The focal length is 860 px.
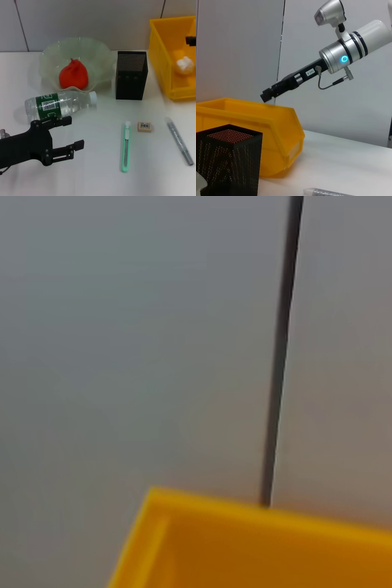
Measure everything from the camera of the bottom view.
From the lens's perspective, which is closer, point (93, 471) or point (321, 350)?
point (321, 350)

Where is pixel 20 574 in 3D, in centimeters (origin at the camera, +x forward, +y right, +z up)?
(41.3, -8.5, -8.9)

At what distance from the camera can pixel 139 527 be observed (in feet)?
1.043

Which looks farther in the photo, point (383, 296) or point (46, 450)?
point (46, 450)

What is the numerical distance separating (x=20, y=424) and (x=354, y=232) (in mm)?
163

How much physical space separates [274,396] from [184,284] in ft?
0.169

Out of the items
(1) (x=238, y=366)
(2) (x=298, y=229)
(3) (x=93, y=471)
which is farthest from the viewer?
(3) (x=93, y=471)

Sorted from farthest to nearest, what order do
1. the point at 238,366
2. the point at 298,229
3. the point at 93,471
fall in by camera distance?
the point at 93,471 > the point at 238,366 > the point at 298,229

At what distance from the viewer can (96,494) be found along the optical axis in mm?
366

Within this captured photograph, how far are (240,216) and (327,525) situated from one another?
11.6cm

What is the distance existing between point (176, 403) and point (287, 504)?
0.059m

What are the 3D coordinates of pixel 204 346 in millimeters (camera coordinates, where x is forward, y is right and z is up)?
(308, 3, 16)

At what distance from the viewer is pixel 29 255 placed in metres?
0.311

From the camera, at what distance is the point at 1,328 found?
0.334 metres

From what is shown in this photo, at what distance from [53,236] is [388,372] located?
0.124m

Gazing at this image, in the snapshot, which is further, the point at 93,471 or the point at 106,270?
the point at 93,471

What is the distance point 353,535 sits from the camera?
1.025ft

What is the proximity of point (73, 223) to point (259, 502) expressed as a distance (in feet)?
0.422

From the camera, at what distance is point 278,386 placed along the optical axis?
30.7 cm

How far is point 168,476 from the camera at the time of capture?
0.346 metres

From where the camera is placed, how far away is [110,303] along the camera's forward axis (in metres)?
0.311

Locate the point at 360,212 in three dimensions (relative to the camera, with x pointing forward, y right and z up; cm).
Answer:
(26.5, 4.9, 5.4)

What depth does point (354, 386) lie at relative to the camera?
29.7cm
